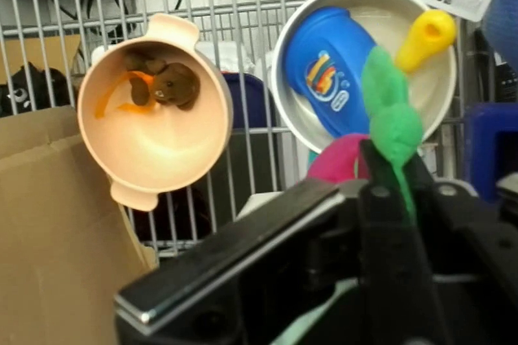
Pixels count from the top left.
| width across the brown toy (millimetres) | 33 |
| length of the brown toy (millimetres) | 55 |
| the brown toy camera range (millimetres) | 368 |
